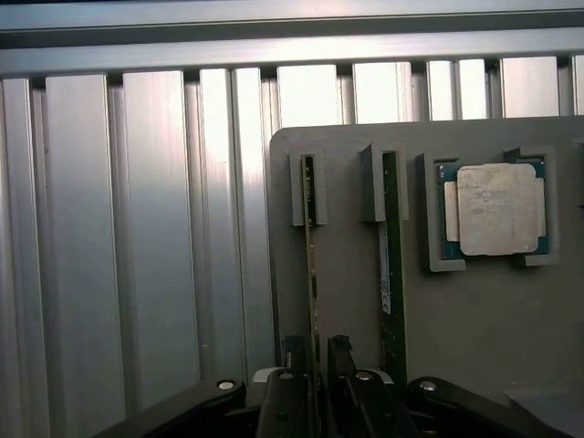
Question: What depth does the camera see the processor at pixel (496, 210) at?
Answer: approximately 16.9 centimetres

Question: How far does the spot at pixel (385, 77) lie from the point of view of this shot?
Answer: approximately 19.0 centimetres

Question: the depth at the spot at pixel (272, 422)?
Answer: approximately 7.9 centimetres

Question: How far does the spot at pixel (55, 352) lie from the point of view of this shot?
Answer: approximately 18.5 centimetres

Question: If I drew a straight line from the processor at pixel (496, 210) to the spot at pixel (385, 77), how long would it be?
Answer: approximately 8.8 centimetres

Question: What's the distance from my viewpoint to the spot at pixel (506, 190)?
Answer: approximately 16.9 centimetres

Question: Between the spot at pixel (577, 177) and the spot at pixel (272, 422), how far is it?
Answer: approximately 19.9 centimetres

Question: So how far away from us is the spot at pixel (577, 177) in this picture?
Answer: approximately 18.5 centimetres

